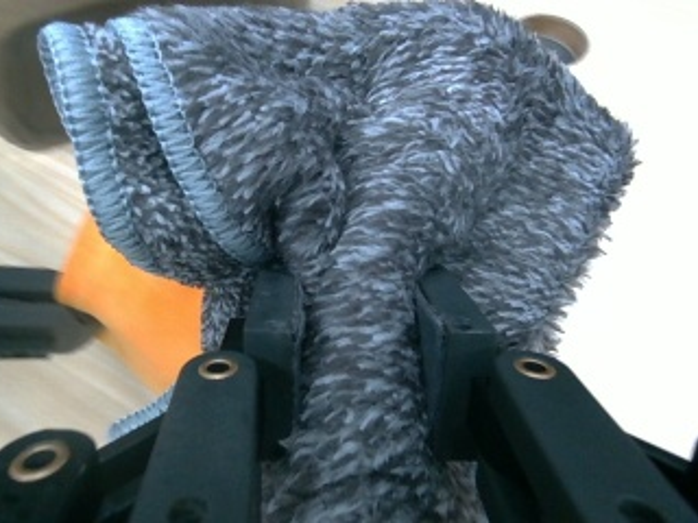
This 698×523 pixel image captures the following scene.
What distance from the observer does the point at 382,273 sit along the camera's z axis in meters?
0.087

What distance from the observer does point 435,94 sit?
98 millimetres

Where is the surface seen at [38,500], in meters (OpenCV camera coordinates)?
(-0.033, 0.025, 0.047)

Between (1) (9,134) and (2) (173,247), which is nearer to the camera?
(2) (173,247)

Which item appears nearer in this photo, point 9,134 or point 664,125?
point 9,134

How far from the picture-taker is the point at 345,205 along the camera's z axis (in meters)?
0.092

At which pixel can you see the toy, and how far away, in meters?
(140,312), 0.139 meters

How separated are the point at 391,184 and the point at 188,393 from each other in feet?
0.172

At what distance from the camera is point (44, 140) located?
0.266 m

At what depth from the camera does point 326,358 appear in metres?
0.081

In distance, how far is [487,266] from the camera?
10.4 cm

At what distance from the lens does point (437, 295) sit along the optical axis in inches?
3.36

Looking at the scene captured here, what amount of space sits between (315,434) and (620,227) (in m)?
0.239

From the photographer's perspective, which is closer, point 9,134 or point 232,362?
point 232,362

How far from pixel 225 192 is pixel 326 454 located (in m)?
0.046

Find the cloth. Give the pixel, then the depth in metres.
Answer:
[358, 219], 0.090 metres

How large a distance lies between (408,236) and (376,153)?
0.018 m

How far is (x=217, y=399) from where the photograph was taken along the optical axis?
0.203 feet

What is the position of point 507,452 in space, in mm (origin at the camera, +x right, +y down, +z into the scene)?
(22, 27, 68)
